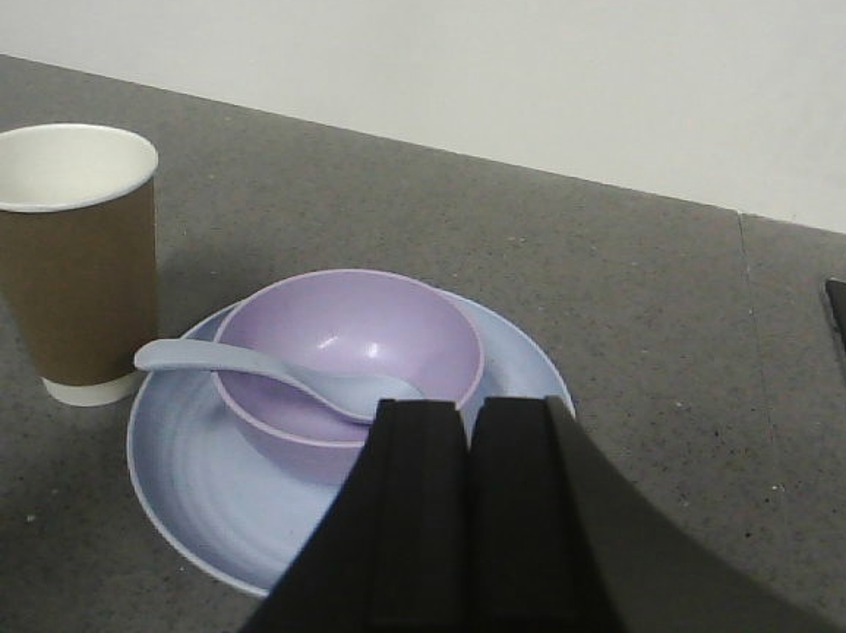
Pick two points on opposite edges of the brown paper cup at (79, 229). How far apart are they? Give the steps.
Physical size ≈ 14.9 cm
Opposite edges: (79, 124), (79, 407)
Size in pixels = 407 - 124 = 283 px
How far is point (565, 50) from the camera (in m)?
0.645
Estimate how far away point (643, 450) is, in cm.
40.5
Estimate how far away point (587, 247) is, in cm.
58.6
